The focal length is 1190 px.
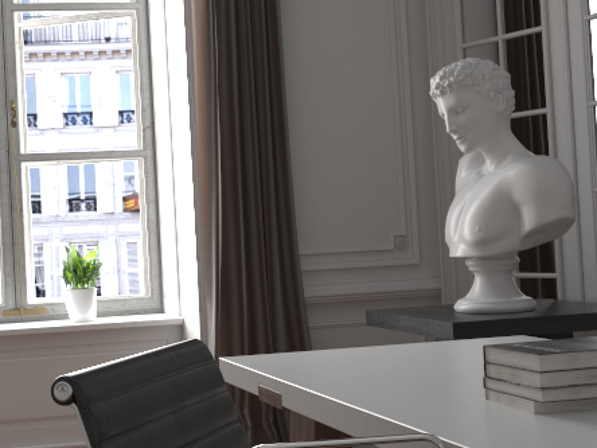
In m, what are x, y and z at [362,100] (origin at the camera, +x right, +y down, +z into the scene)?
(0.29, -0.56, 5.49)

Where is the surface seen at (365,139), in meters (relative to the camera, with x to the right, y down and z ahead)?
(0.30, -0.39, 5.49)

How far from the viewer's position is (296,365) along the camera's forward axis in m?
2.99

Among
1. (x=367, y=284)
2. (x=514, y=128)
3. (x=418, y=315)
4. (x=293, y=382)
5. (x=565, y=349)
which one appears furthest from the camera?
(x=367, y=284)

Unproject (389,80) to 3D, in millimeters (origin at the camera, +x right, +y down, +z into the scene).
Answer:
(410, -660, 5532)

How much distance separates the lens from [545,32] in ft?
16.2

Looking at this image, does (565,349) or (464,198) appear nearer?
(565,349)

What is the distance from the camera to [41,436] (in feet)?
17.5

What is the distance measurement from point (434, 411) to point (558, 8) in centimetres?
303

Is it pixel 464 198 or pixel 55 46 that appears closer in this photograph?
pixel 464 198

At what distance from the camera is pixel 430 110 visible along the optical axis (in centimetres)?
560

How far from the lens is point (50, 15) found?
28.0 feet

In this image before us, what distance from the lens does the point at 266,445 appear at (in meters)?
1.95

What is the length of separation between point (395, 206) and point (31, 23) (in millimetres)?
2143

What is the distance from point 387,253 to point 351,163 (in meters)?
0.44

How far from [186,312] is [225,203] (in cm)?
61

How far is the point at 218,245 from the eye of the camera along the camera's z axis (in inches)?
200

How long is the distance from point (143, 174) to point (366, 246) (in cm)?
125

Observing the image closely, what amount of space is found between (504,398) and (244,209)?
119 inches

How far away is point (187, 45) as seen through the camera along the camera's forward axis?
5.22 metres

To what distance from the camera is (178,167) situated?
18.0 feet

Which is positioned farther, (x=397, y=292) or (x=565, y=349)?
(x=397, y=292)

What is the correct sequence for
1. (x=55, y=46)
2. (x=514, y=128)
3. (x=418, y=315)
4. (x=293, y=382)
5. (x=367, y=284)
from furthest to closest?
1. (x=55, y=46)
2. (x=367, y=284)
3. (x=514, y=128)
4. (x=418, y=315)
5. (x=293, y=382)
